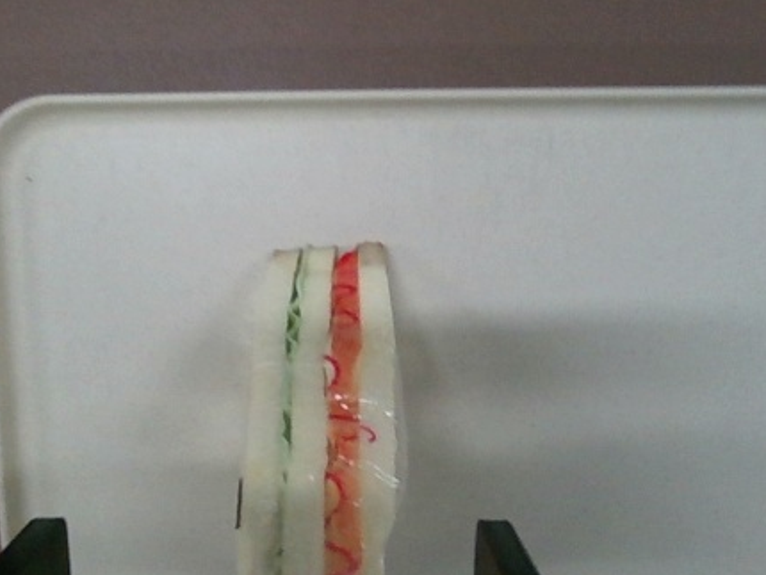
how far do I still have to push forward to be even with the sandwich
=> ~1.8 inches
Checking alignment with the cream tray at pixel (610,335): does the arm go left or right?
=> right
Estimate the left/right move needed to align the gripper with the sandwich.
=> 0.4 inches to the right
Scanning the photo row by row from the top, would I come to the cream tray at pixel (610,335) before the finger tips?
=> yes
